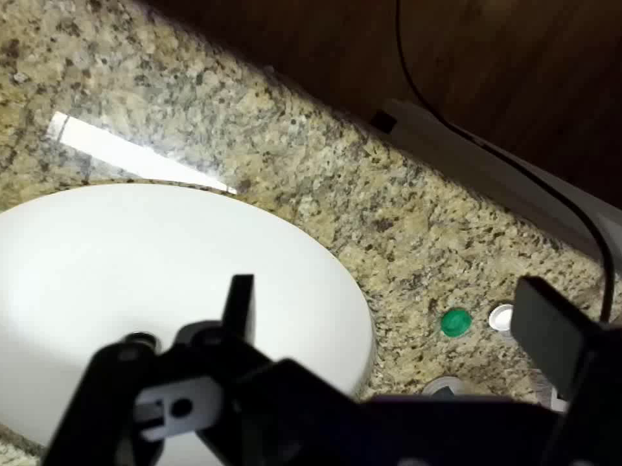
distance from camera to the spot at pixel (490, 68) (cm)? It's about 125.8 centimetres away.
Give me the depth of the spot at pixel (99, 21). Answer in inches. Looks like 11.8 inches.
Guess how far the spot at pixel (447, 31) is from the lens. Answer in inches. About 47.0 inches.
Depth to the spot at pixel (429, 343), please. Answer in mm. Somewhere near 508 millimetres.
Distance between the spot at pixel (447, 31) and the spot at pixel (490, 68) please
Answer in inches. Roughly 6.4 inches in a straight line.
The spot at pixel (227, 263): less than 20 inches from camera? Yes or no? Yes
